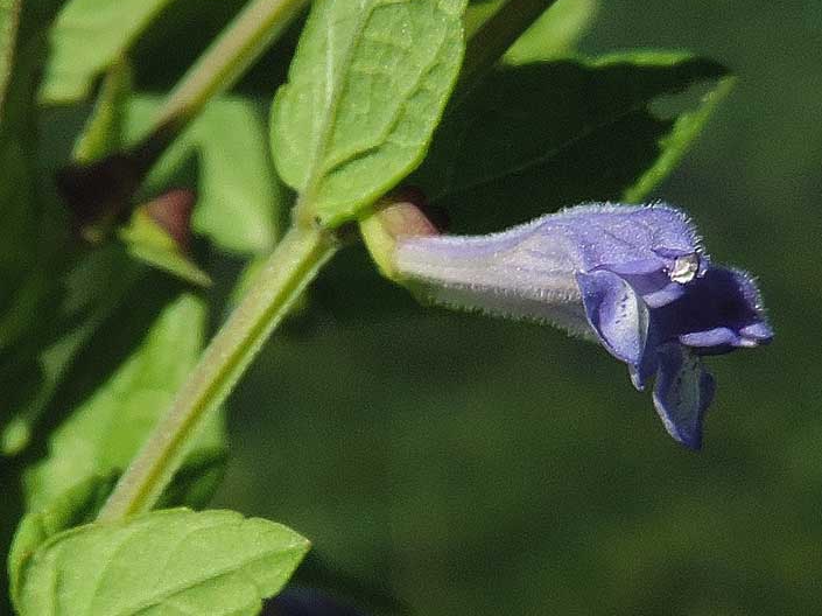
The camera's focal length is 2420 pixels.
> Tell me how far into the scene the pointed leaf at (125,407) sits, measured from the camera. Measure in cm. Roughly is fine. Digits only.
14
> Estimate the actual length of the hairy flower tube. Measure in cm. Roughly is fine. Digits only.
2
